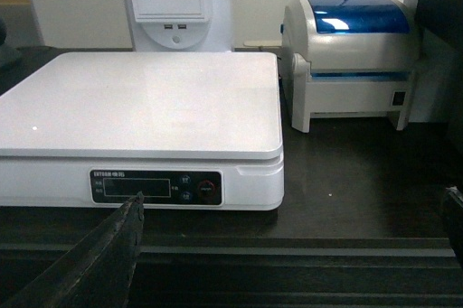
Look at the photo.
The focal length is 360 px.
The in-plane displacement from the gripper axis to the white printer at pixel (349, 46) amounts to 11.0 cm right and 8.2 cm down.
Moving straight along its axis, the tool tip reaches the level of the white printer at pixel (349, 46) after 39.2 cm.
